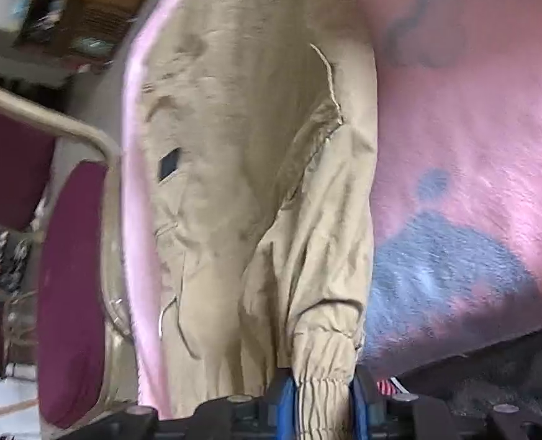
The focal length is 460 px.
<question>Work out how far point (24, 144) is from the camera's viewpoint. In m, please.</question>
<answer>roughly 0.673m</answer>
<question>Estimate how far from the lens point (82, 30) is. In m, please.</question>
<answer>roughly 2.260m</answer>
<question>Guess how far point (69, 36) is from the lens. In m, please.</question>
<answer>roughly 2.280m</answer>
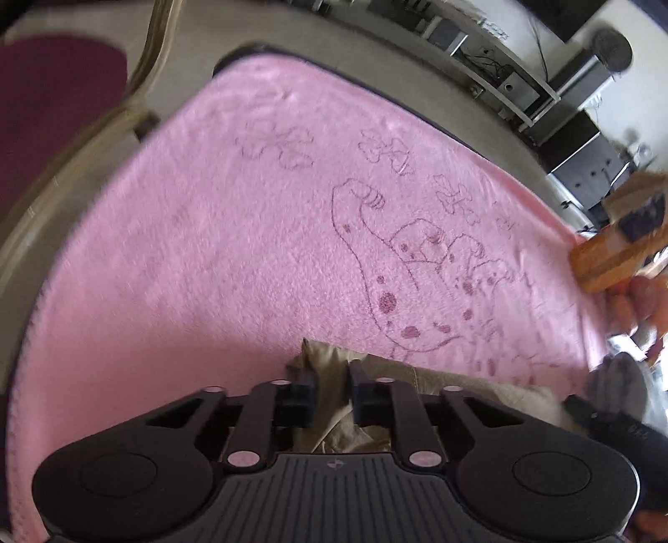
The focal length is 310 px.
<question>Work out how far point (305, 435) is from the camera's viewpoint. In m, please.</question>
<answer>roughly 0.132m</answer>
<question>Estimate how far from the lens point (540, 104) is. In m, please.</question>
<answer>roughly 1.460m</answer>
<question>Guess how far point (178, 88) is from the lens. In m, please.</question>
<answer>roughly 0.742m</answer>
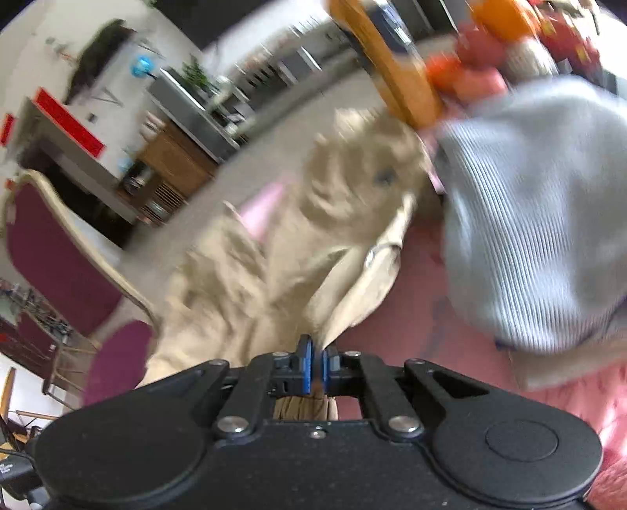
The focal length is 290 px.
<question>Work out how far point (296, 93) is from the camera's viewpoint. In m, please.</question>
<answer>roughly 1.906m</answer>
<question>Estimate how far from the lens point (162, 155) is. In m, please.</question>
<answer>roughly 1.854m</answer>
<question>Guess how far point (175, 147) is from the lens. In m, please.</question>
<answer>roughly 1.846m</answer>
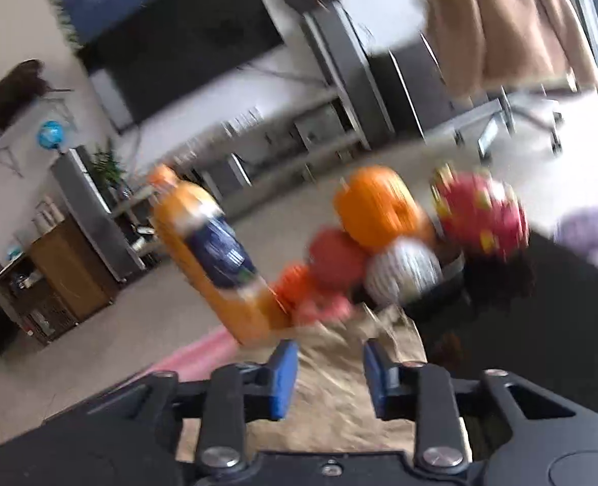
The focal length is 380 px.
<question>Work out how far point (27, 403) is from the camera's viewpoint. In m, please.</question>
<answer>roughly 1.688m</answer>
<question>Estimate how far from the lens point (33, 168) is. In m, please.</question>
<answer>roughly 2.086m</answer>
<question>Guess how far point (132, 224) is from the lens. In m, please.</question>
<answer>roughly 2.274m</answer>
